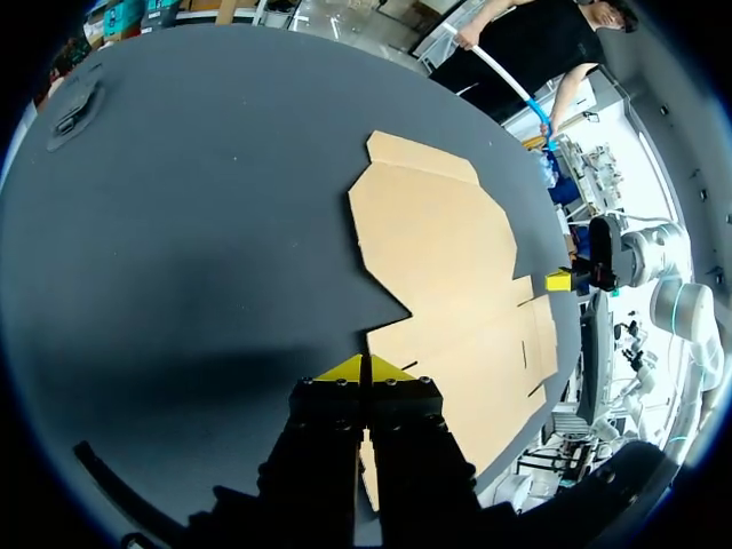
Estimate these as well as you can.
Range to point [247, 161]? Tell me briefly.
Somewhere near 0.147 m.

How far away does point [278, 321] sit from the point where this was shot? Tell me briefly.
It's 0.135 m away.

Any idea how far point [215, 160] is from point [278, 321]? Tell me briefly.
They're about 0.122 m apart.

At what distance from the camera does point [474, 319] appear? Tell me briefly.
Point [474, 319] sits about 0.222 m away.

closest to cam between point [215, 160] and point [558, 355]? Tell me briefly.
Point [215, 160] is nearer the lens.

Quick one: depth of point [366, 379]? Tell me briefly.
Looks like 0.091 m.

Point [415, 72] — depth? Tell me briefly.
The depth is 0.334 m.

